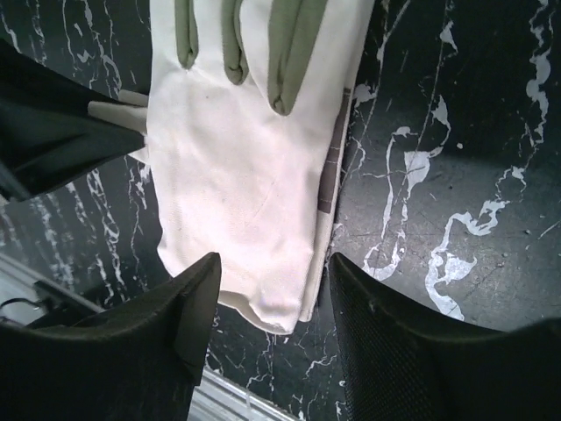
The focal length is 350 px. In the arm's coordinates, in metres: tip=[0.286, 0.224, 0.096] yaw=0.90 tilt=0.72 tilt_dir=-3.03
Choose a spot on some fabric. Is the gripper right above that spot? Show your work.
Fabric: at (238, 151)
Spot straight below the gripper: (345, 204)
Error right in the image ≈ -0.063 m
Error up in the image ≈ 0.030 m
Image right, in the arm's axes = (cos(yaw), sin(yaw)) = (cos(0.90), sin(0.90)) = (0.622, 0.783)
Image up, in the arm's axes = (-sin(yaw), cos(yaw)) = (-0.783, 0.622)
Move = error right * image right + error up * image up = -0.063 * (0.622, 0.783) + 0.030 * (-0.783, 0.622) = (-0.063, -0.031) m
Target = tip + move = (0.286, 0.224) + (-0.063, -0.031) = (0.223, 0.193) m
Length of the move = sqrt((-0.063)^2 + (-0.031)^2) = 0.070 m
Lined up (within 0.02 m)? 0.070 >= 0.02, so no
